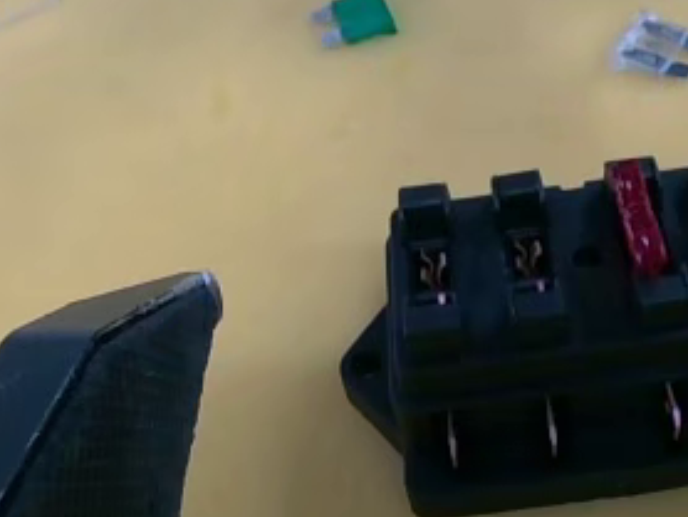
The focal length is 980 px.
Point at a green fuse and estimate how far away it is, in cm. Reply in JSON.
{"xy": [357, 18], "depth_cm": 22.4}
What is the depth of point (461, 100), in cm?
21.0
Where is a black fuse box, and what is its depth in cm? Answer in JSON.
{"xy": [617, 335], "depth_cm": 13.6}
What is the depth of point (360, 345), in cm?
16.3
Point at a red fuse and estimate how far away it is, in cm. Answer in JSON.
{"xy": [639, 223], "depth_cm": 14.0}
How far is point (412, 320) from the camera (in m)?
0.14
